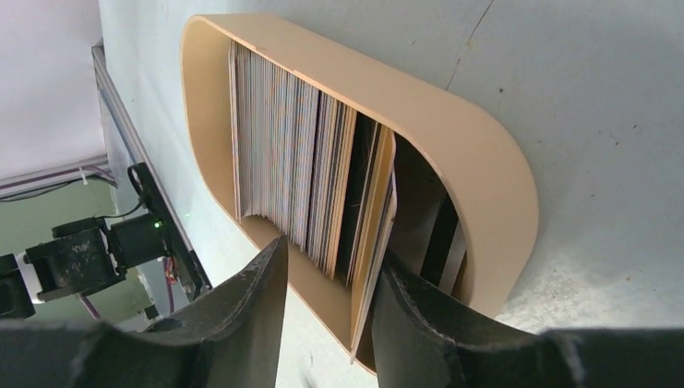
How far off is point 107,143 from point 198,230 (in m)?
0.450

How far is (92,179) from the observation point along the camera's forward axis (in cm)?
80.8

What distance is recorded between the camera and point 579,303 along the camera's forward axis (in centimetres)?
12.6

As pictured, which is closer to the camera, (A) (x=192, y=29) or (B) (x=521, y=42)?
(B) (x=521, y=42)

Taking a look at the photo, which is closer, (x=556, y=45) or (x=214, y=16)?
(x=556, y=45)

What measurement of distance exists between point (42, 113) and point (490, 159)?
2.522 ft

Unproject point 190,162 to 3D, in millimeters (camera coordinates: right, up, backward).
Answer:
(-150, 31, -388)

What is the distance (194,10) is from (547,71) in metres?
0.253

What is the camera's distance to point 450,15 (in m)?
0.132

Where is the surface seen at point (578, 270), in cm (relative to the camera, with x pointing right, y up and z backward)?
(7.2, -2.3, -12.3)

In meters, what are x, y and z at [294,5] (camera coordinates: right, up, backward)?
(-0.024, 0.092, -0.194)

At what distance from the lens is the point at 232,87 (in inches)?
6.85

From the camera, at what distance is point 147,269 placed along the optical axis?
0.836 metres

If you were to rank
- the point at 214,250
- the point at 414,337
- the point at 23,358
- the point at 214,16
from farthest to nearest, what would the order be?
the point at 214,250 → the point at 214,16 → the point at 414,337 → the point at 23,358

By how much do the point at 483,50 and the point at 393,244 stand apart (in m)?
0.079

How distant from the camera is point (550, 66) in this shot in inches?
4.45

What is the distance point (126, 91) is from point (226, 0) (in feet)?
1.124

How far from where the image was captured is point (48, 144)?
70.4cm

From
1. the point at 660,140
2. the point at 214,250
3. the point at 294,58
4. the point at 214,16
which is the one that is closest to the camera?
the point at 660,140

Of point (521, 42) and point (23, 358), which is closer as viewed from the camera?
point (23, 358)

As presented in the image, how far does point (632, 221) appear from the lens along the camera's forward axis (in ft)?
0.354

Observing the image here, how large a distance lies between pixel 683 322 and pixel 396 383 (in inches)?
3.19

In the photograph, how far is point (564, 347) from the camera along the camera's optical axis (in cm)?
3.2
